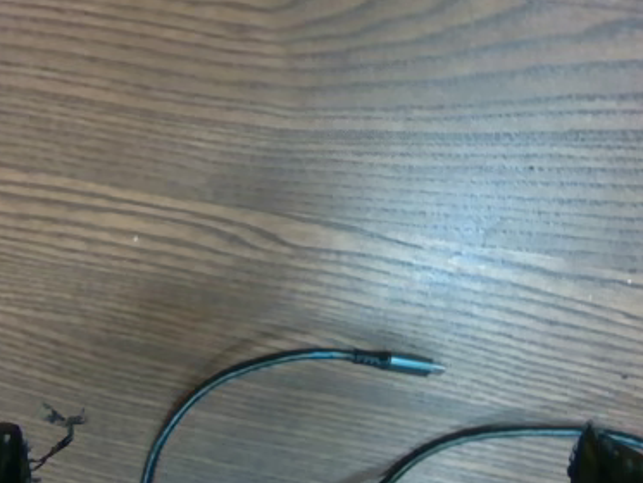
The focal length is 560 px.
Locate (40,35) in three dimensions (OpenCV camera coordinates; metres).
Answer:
(-0.139, -0.101, 0.274)

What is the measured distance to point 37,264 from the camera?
26.8cm

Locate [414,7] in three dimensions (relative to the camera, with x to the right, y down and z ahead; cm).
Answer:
(4.4, -11.1, 27.2)

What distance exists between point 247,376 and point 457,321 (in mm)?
102

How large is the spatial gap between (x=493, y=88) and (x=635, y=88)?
66mm

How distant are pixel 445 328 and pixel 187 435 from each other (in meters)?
0.132

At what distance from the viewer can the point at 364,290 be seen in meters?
0.264

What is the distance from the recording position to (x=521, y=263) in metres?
0.263

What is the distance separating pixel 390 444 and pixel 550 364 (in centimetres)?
8.3

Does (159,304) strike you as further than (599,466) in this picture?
Yes

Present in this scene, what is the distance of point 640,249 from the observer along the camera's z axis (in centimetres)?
26.3

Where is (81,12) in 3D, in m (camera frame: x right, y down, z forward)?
(-0.118, -0.112, 0.274)

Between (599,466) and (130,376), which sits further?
(130,376)

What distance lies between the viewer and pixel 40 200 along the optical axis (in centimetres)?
26.9

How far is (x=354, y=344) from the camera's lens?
262mm

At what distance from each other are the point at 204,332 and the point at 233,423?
0.045 metres

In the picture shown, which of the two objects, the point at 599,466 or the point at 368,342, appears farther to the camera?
the point at 368,342

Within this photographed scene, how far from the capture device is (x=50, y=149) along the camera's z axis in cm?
27.1

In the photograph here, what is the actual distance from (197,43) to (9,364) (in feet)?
0.592

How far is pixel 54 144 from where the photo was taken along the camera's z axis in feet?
0.889

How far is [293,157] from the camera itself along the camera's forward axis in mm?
268
